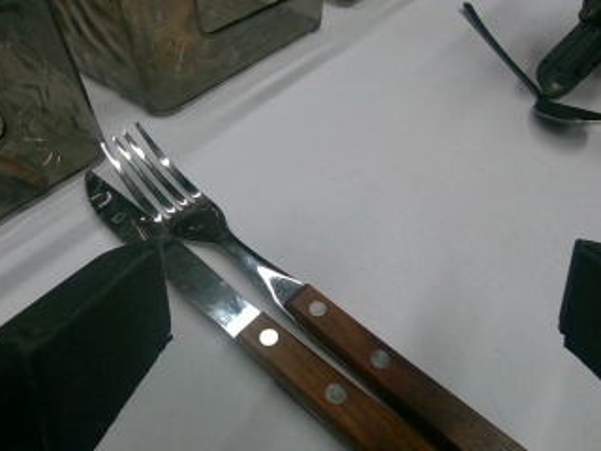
Find the distance between the spot at pixel (10, 209) and the camera. Give it in millimetres.

171 mm

In terms of distance from the camera, does the knife located at (211, 305) exceed the spot at pixel (376, 57)?

No

Determine whether the spot at pixel (429, 190) is located at a distance greater than 110 mm from the camera.

Yes

Work out how far the spot at pixel (188, 113) is from the camera's viewpoint. Give it in millimetres.

223 mm

Could you estimate how far the spot at pixel (106, 288) is from the camera? Give it in millimetres.

69 mm

between the spot at pixel (44, 53) and the spot at pixel (408, 401) which is further from camera

The spot at pixel (44, 53)

distance the spot at pixel (376, 57) and the knife located at (211, 305)
Give it in millimetres.

207 mm

What is the distance between the spot at pixel (408, 401) and the spot at pixel (10, 209), measured point to point? Give it in millimetres.

169 mm

